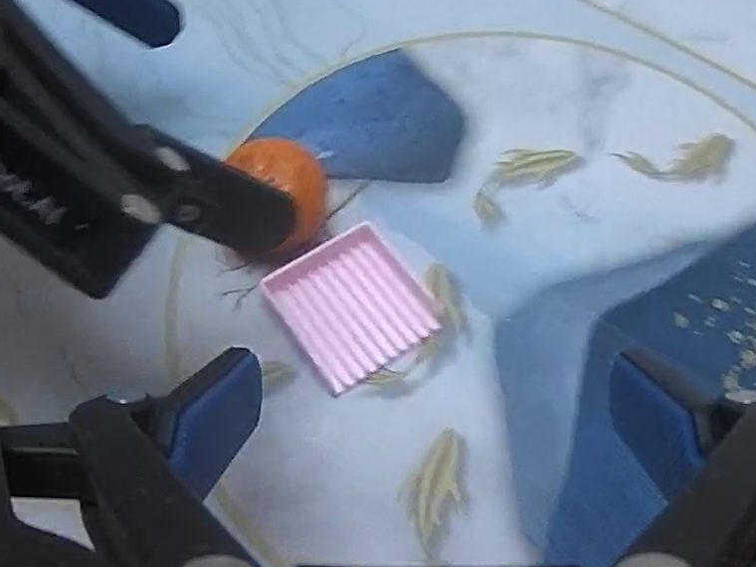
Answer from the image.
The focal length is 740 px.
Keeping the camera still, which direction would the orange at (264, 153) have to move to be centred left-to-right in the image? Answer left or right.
right
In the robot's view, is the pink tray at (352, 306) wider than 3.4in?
no
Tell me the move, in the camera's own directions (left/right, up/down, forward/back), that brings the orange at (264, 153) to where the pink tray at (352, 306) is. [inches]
1.1 to the right; 1.9 down; 0.0 back
